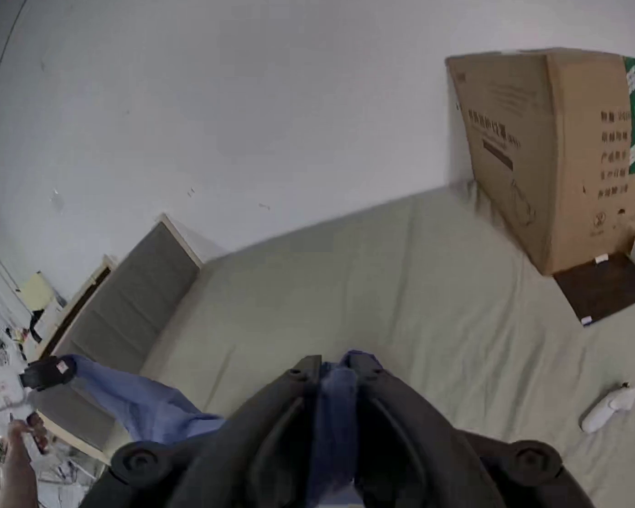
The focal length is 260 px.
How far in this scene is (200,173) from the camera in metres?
1.117

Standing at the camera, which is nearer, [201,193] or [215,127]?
[215,127]

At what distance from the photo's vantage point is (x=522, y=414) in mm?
298

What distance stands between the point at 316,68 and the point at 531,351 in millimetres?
1054

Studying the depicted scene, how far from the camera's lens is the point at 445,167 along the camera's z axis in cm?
93.6

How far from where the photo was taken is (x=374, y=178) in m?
1.023

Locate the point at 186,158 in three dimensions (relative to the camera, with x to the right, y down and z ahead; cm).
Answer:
(-62.4, -44.7, 107.6)

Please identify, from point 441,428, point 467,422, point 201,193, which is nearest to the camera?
point 441,428

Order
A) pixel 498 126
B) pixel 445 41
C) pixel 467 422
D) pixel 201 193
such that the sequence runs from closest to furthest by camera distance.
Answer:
1. pixel 467 422
2. pixel 498 126
3. pixel 445 41
4. pixel 201 193

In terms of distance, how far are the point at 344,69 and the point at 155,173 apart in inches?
40.79

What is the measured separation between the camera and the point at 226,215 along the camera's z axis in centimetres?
125.0

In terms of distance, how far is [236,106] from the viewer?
0.910 metres

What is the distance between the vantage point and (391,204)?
3.380ft

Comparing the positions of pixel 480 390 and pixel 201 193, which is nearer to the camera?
pixel 480 390

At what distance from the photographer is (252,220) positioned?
48.91 inches

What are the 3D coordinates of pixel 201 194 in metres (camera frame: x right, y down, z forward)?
(-0.577, -0.291, 1.191)

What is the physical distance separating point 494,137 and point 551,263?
1.258 feet

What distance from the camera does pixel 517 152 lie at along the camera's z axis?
18.48 inches

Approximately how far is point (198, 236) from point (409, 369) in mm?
1272

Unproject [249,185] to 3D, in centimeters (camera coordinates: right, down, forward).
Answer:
(-31.2, -31.0, 112.8)

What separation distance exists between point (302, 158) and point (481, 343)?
2.975 ft

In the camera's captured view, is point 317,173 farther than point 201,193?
No

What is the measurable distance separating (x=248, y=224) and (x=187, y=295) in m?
0.491
